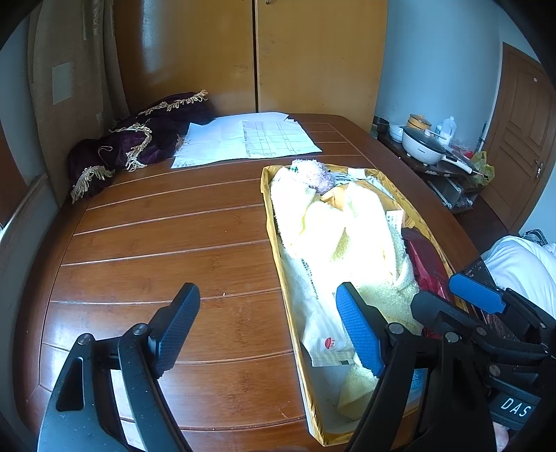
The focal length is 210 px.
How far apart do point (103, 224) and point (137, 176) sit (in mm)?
128

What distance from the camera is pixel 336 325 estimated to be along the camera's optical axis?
0.138 metres

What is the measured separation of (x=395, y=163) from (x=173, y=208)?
17.86 inches

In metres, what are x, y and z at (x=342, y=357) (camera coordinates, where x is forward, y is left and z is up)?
(0.125, -0.053, -0.092)

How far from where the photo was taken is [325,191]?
0.208 meters

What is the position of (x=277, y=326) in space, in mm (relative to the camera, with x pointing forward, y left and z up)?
(181, -8, -90)

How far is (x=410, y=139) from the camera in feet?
2.872

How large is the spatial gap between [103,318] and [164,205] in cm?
18.6

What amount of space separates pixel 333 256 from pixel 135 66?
0.692 m

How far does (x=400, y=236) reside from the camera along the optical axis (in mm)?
127

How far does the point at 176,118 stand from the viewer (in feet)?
1.498

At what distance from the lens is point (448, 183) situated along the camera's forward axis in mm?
1202

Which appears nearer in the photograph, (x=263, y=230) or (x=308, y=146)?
(x=263, y=230)

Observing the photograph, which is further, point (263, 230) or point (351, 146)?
point (351, 146)

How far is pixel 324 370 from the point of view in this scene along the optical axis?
148 mm

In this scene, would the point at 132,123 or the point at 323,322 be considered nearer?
the point at 323,322

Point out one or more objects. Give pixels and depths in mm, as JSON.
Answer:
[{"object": "electric pan", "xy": [424, 144], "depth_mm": 822}, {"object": "printed paper wrapper", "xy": [320, 327], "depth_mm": 136}, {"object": "gold-lined box", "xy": [266, 195], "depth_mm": 228}]

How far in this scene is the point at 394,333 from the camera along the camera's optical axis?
0.222 ft
